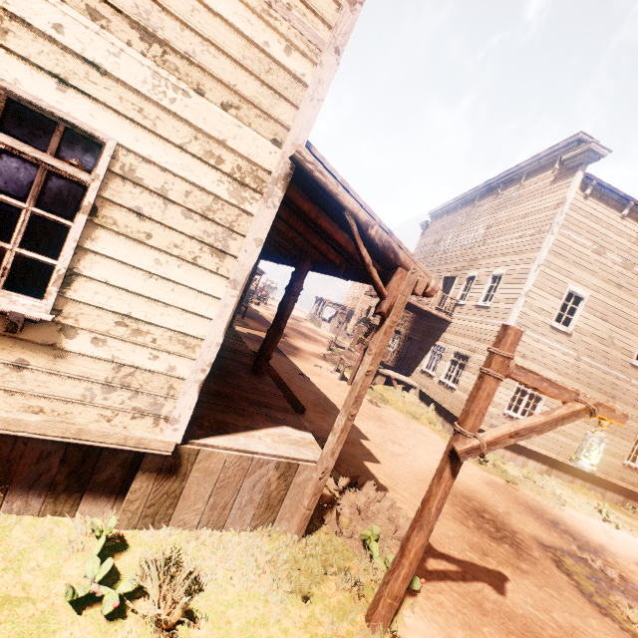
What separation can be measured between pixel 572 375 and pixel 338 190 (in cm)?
1417

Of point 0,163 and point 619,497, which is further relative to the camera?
point 619,497

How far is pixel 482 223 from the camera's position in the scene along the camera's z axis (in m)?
17.2

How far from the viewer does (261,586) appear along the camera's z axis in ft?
10.3

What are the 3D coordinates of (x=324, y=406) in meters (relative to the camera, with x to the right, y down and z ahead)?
(0.17, 2.70, 9.88)

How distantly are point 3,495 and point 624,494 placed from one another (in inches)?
790

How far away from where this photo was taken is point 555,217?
1212cm

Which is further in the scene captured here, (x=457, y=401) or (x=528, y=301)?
(x=457, y=401)

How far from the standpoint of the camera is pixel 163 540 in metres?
3.25

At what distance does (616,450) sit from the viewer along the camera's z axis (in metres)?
13.2

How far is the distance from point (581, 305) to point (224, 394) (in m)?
14.0

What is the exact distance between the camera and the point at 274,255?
29.9ft

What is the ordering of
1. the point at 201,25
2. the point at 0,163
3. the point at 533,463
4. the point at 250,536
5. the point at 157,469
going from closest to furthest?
the point at 201,25, the point at 157,469, the point at 250,536, the point at 0,163, the point at 533,463

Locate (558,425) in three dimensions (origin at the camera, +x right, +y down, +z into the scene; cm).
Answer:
(233, 103, 309)

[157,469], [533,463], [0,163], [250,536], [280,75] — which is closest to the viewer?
[280,75]

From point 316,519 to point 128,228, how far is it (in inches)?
170

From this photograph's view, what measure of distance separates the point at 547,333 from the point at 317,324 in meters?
28.9

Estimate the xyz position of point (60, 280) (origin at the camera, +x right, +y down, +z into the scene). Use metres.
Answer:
(-2.03, -0.30, 2.50)

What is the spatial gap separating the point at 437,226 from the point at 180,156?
23.3 metres

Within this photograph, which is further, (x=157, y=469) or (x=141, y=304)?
(x=157, y=469)

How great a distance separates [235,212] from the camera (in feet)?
9.75

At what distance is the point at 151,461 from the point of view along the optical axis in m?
3.14

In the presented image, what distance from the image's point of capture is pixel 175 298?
291cm
